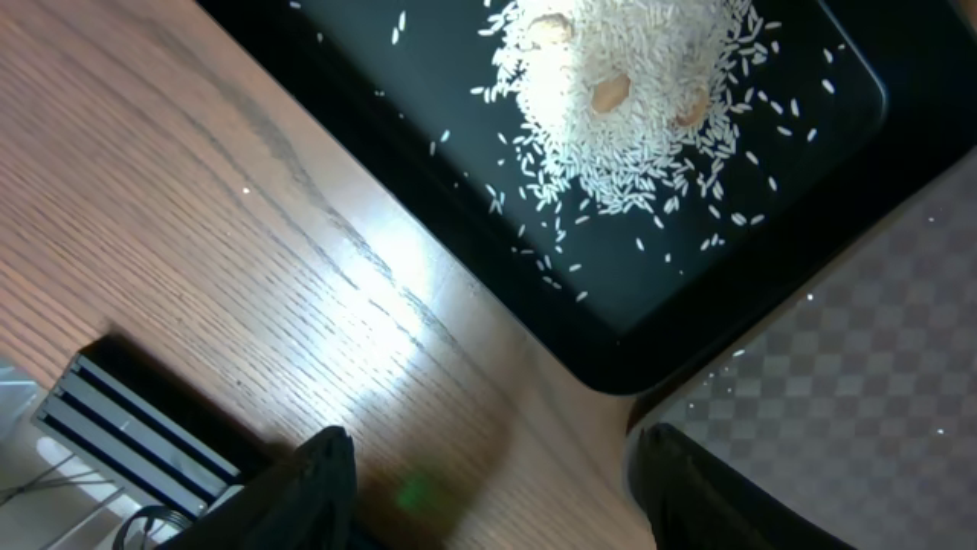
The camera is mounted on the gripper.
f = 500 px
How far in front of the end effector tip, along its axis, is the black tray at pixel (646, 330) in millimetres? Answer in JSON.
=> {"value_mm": 137}
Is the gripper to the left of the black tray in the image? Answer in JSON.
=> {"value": true}
